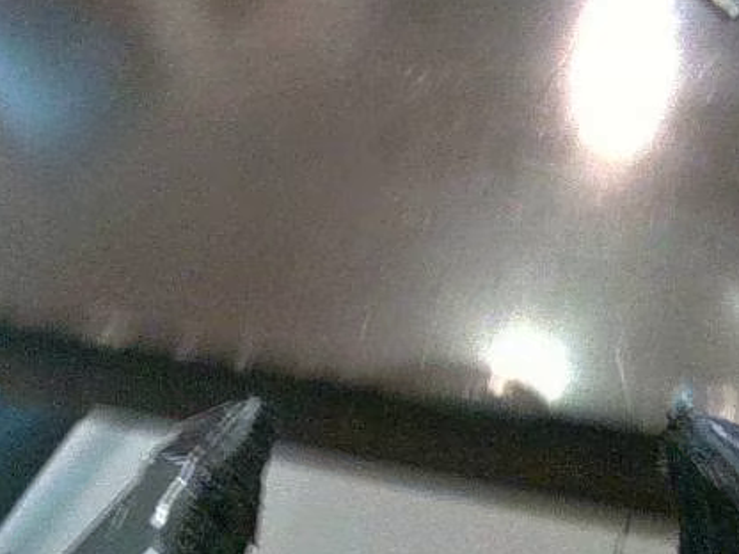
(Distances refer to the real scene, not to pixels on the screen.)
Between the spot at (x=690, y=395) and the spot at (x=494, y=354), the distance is 1.3 in.
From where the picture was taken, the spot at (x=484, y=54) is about 7.8 in away.
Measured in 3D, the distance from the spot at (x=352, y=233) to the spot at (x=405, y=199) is 0.6 in.
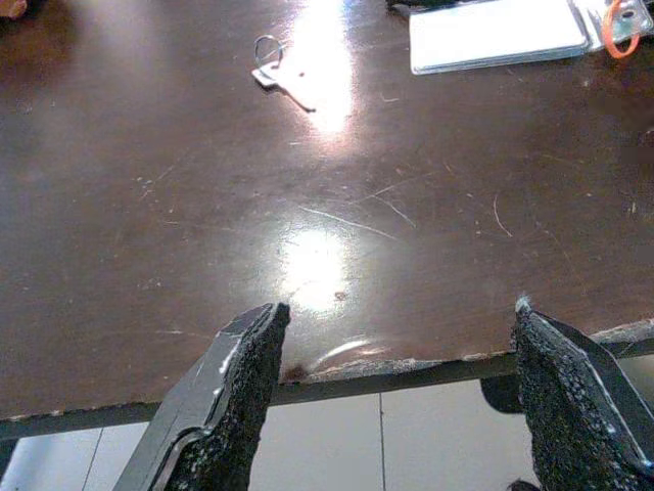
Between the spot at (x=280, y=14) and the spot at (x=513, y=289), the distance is 9.2 in.
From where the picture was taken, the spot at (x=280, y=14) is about 10.7 in away.
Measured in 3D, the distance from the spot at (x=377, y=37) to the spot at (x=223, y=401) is 8.8 in.
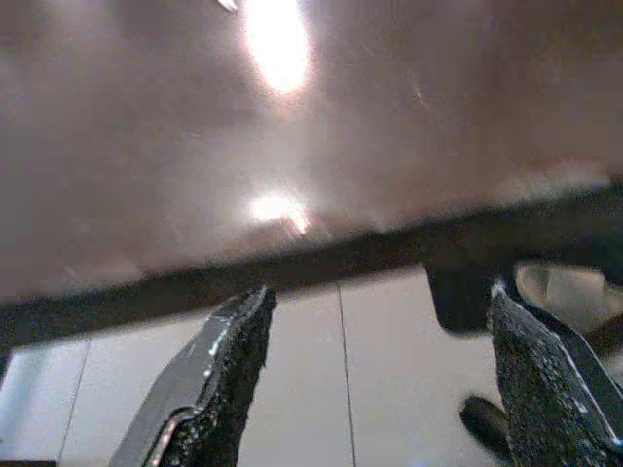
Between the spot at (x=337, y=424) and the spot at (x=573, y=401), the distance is 29.6 in.
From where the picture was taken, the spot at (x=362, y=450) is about 28.2 in away.
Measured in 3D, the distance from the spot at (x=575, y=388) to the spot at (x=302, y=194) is 3.3 in.
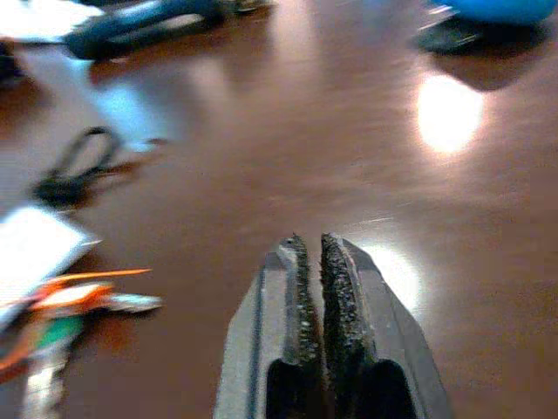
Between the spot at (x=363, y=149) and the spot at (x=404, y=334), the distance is 4.4 in.
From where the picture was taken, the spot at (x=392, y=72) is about 8.6 in away.
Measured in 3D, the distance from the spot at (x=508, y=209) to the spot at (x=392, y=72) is 4.9 in.
